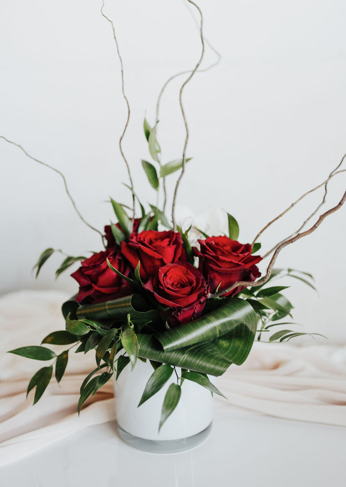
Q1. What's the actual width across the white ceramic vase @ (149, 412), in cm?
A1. 11.8

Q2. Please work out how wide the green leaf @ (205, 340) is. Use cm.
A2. 7.2

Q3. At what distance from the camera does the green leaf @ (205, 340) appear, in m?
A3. 0.802

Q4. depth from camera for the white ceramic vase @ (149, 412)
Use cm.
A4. 86.2

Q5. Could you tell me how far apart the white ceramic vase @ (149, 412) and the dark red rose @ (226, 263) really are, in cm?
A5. 23.0

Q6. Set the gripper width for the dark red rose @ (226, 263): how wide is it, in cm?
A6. 8.9

